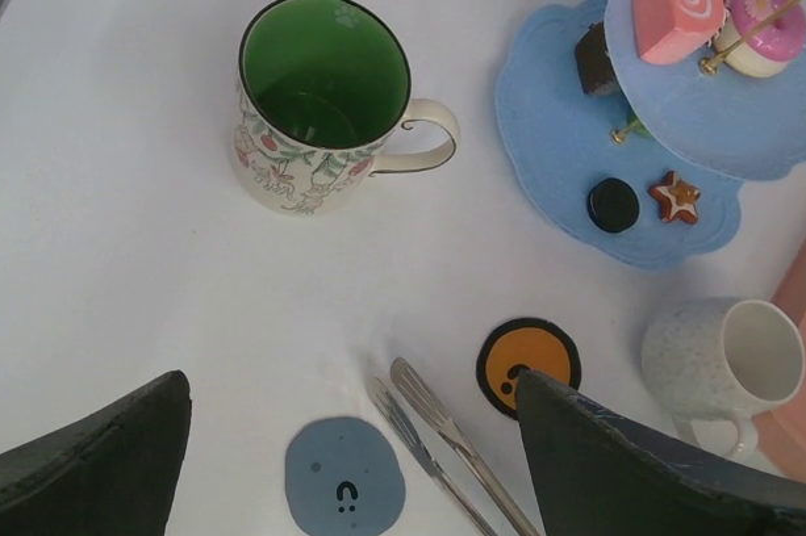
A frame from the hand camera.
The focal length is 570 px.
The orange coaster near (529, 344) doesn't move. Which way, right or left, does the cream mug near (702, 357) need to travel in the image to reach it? Left.
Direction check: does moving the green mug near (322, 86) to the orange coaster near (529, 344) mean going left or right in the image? Right.
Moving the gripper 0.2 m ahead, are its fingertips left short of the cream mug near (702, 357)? No.
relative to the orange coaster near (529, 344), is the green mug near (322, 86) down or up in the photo Up.
